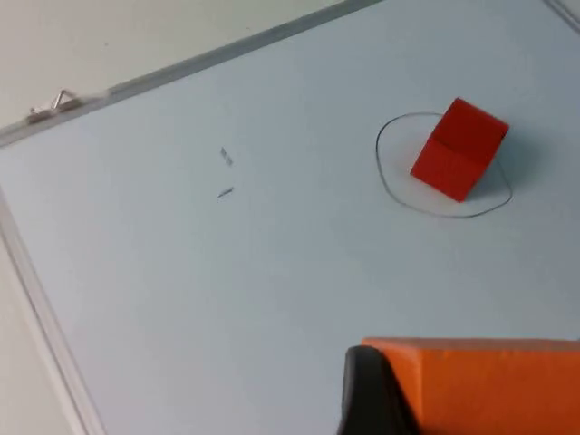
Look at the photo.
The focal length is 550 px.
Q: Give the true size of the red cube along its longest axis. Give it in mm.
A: approx. 71 millimetres
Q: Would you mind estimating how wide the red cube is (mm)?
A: approx. 49 millimetres
